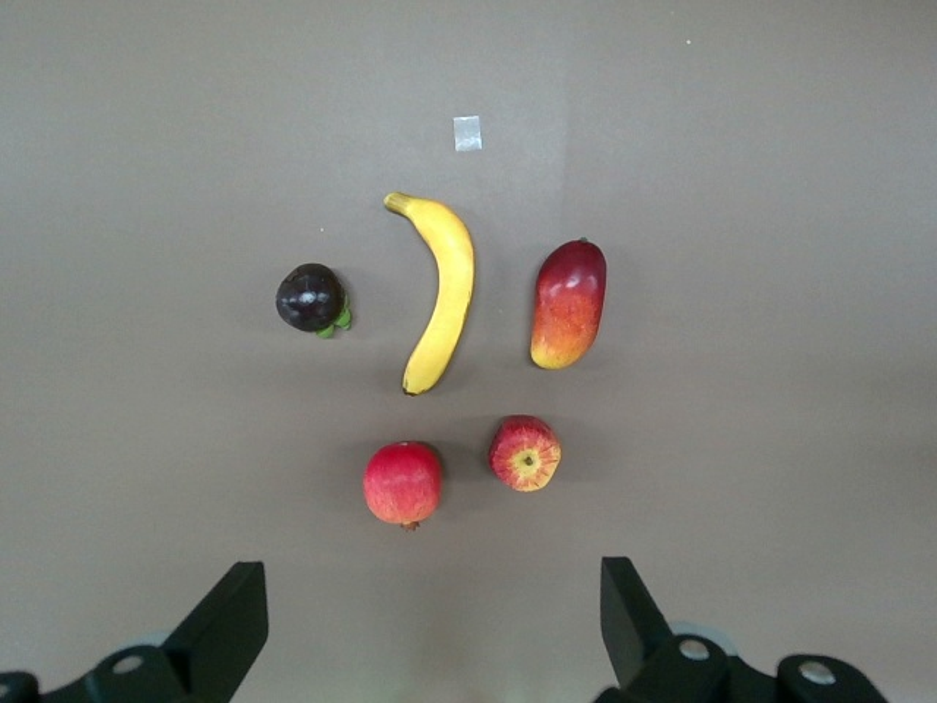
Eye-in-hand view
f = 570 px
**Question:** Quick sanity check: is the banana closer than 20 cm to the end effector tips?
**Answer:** no

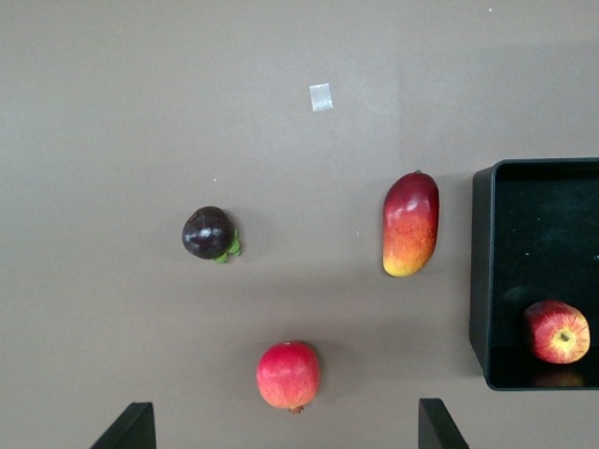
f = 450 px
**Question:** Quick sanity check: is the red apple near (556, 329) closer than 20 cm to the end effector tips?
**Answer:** no

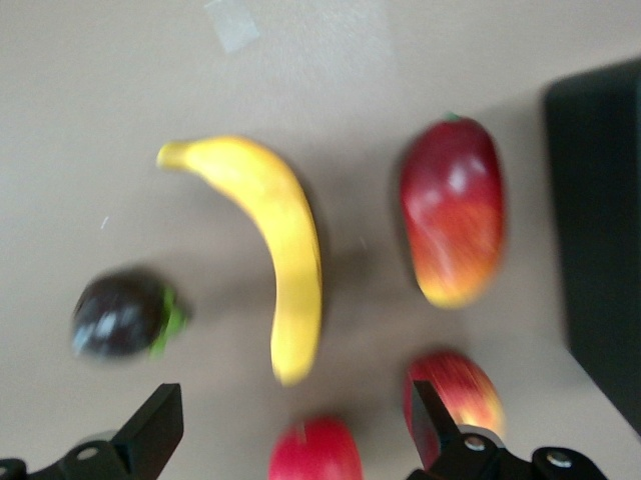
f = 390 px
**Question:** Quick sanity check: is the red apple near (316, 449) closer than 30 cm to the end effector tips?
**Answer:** yes

